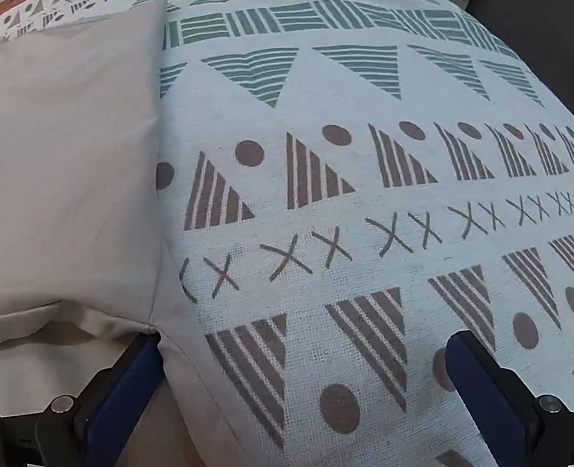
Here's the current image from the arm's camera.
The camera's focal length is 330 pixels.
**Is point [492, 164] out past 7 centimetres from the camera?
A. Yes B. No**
A. Yes

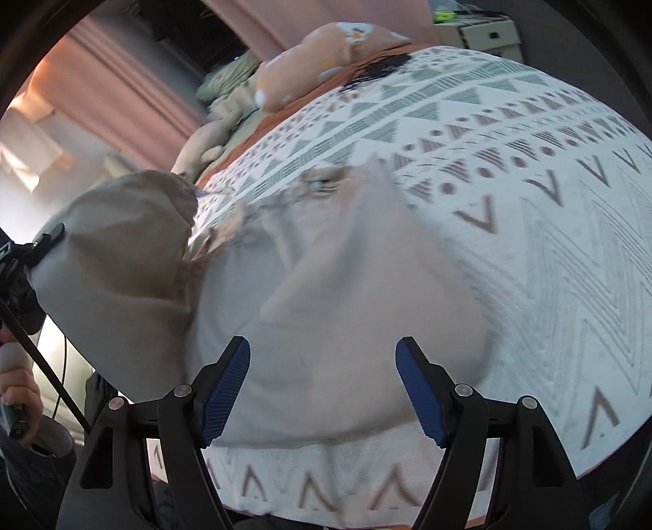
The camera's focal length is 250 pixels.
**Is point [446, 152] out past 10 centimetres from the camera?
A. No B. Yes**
B. Yes

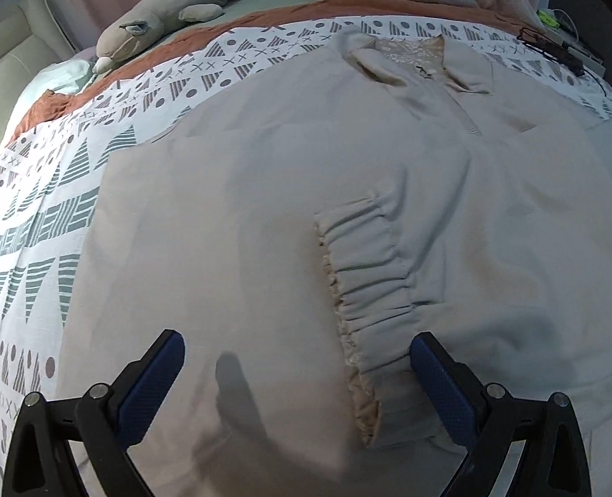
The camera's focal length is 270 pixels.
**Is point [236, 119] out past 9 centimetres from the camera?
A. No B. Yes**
B. Yes

